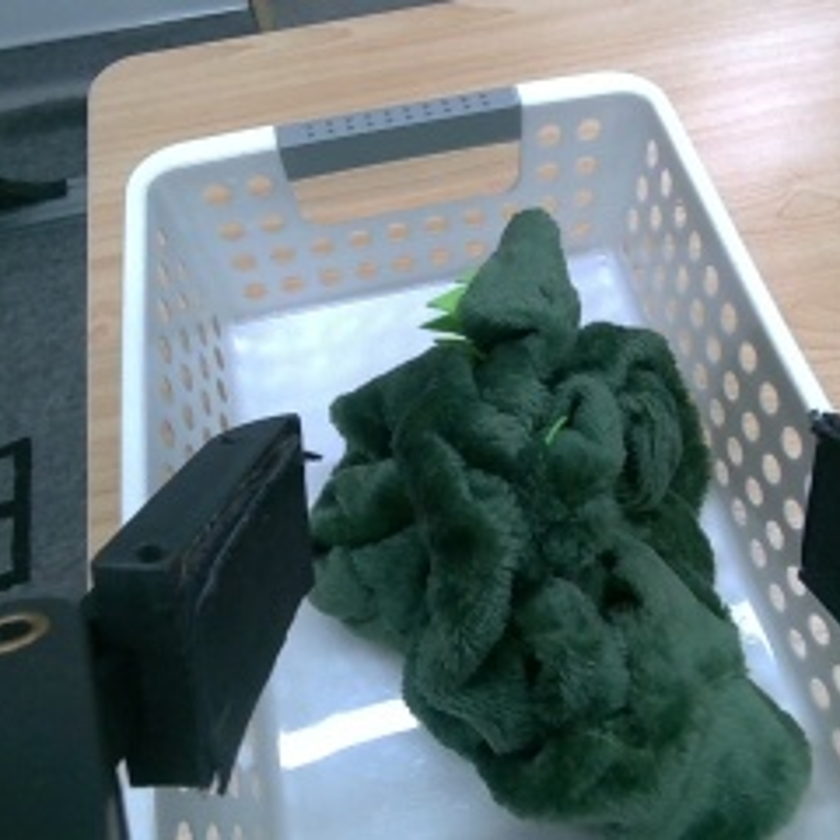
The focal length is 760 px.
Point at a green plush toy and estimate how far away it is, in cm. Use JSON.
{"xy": [512, 561], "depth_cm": 15.0}
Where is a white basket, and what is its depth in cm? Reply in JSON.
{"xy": [274, 299], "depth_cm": 28.8}
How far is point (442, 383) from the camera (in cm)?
17.7
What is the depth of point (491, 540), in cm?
15.0
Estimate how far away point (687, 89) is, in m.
0.361
